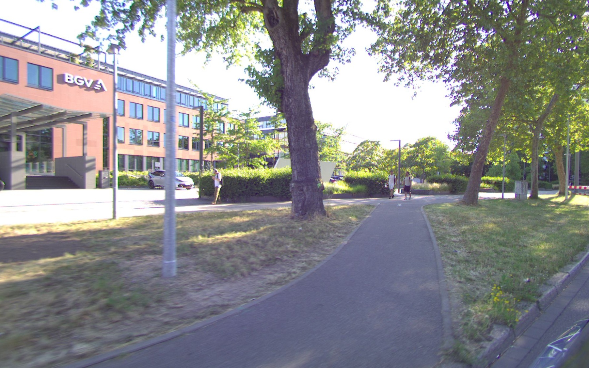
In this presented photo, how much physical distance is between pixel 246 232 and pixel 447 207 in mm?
9655

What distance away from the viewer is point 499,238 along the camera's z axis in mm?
7300

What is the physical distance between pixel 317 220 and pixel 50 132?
36533 millimetres

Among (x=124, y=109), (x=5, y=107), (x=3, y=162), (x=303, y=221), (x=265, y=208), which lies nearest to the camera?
(x=303, y=221)

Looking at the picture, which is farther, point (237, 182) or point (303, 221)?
point (237, 182)

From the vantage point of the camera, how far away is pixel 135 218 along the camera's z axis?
8731 millimetres

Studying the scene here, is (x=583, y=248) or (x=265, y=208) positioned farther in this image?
(x=265, y=208)

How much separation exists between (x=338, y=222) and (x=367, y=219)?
149 cm

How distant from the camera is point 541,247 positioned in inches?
260

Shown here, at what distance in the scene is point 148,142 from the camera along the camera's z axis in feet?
165

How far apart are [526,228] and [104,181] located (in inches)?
1055

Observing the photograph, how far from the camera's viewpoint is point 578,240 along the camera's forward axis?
7599mm

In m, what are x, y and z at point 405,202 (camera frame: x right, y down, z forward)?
(5.64, 0.90, 16.37)

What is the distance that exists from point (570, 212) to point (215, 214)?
15718 mm

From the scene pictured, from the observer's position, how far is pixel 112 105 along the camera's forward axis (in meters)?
38.8

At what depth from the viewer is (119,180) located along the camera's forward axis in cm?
2733

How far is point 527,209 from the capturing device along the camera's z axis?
15.3 metres

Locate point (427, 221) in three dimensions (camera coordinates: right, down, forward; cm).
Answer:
(405, 110, 985)

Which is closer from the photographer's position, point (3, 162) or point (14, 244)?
point (14, 244)

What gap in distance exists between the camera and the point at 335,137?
2240 inches

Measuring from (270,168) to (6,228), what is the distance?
11.5 m

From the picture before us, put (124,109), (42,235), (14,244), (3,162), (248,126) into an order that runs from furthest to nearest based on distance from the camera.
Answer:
(124,109)
(248,126)
(3,162)
(42,235)
(14,244)

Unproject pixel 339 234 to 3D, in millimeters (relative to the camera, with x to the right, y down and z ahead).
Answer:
(1059, 1148, 7662)
